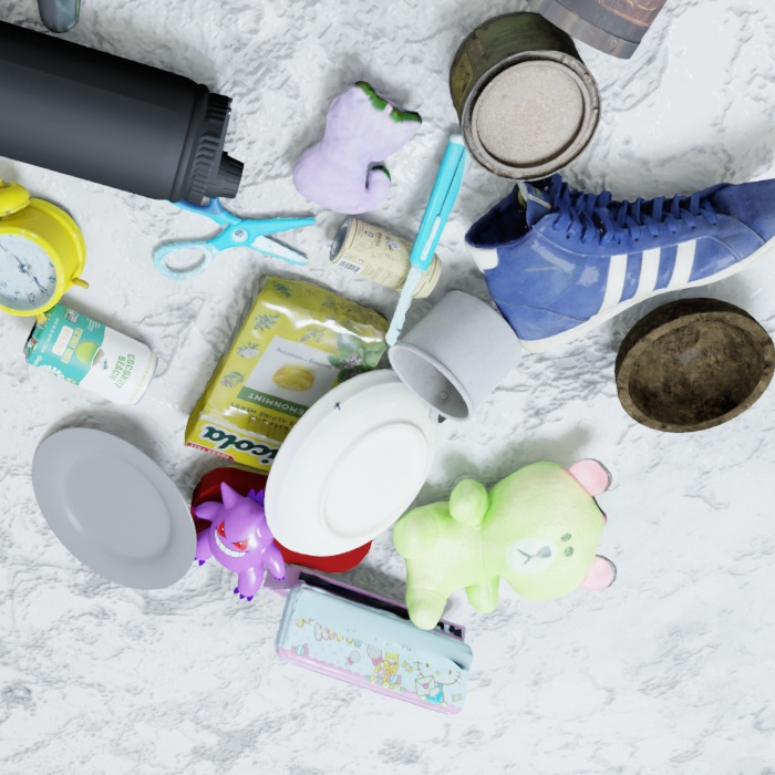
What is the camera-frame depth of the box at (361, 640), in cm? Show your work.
Opposite edges: (283, 609), (469, 674)
Physical span across the line of sight: about 19.4 cm
Apparent span = sqrt((469 - 283)^2 + (674 - 609)^2) = 197 px
Focal length: about 1020 px
Depth = focal length * physical span / apparent span = 1020 * 19.4 / 197 = 100.4 cm
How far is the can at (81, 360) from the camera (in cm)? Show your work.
Opposite edges: (32, 328), (149, 382)
Physical span across the line of sight: about 10.6 cm
Apparent span = sqrt((149 - 32)^2 + (382 - 328)^2) = 129 px
Depth = focal length * physical span / apparent span = 1020 * 10.6 / 129 = 83.8 cm
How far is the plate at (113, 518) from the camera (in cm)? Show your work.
Opposite edges: (44, 439), (183, 577)
Physical span across the line of sight: about 18.0 cm
Apparent span = sqrt((183 - 44)^2 + (577 - 439)^2) = 196 px
Depth = focal length * physical span / apparent span = 1020 * 18.0 / 196 = 93.7 cm
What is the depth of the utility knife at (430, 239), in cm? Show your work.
Opposite edges: (463, 137), (393, 345)
Physical span across the line of sight: about 16.2 cm
Apparent span = sqrt((463 - 393)^2 + (345 - 137)^2) = 219 px
Depth = focal length * physical span / apparent span = 1020 * 16.2 / 219 = 75.5 cm
